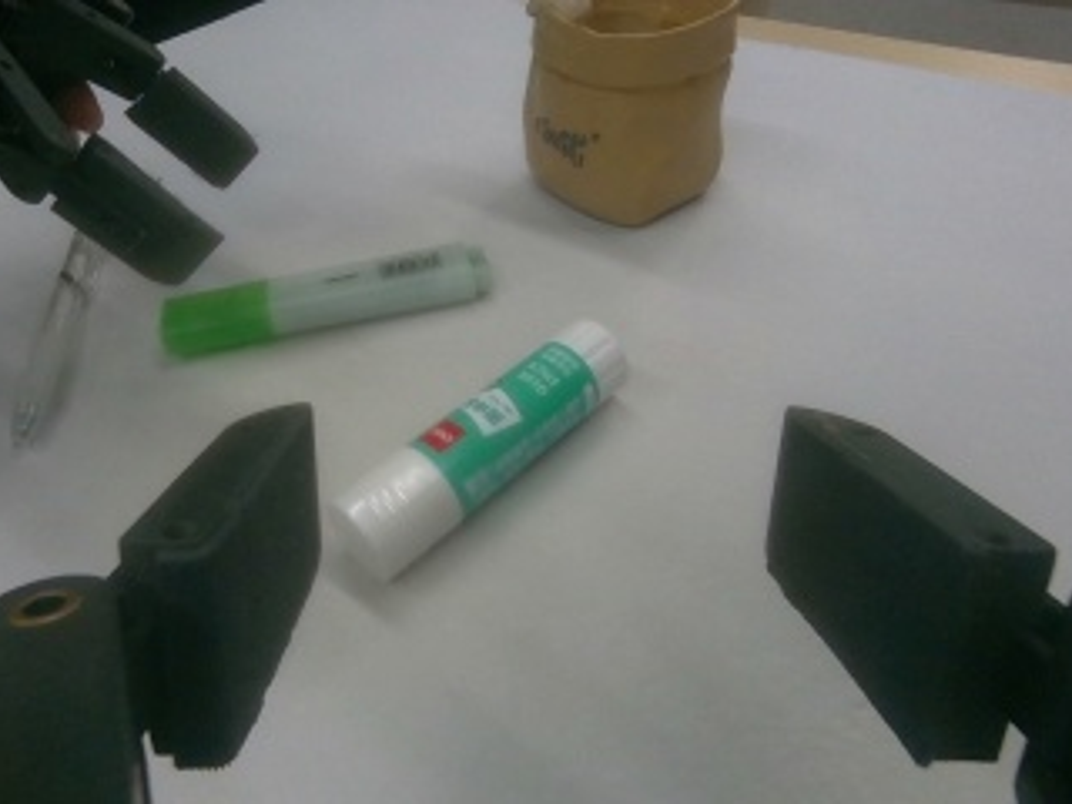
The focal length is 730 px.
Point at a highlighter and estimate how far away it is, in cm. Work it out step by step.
Position in the image: (323, 299)
Edge pixels: (158, 333), (486, 266)
Span in the image = sqrt((486 - 158)^2 + (333 - 266)^2) = 335 px
True span ≈ 12.2 cm
Distance = focal length * true span / span in the image = 730 * 12.2 / 335 = 26.6 cm
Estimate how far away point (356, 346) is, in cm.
26.4
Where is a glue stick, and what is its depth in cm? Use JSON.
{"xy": [480, 443], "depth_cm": 19.3}
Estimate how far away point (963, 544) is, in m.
0.067
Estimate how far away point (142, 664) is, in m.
0.067
